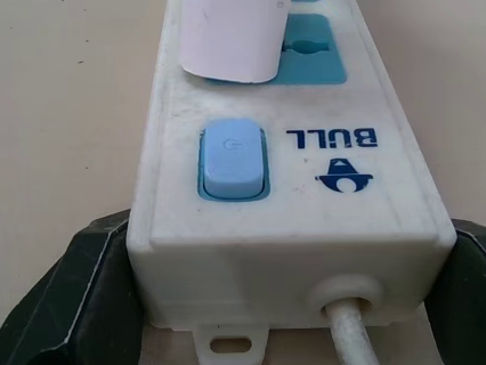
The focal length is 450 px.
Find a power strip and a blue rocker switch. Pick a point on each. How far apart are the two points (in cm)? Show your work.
Power strip: pixel (289, 200), depth ≈ 7.9 cm
Blue rocker switch: pixel (233, 165), depth ≈ 8.0 cm
Difference across the image ≈ 1.2 cm
Depth difference = 8.0 − 7.9 = 0.1 cm
Total distance = √(difference across the image² + depth difference²) = √(1.2² + 0.1²) = 1.2 cm
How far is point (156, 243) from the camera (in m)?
0.07
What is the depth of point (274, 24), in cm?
9.1
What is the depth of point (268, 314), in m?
0.09
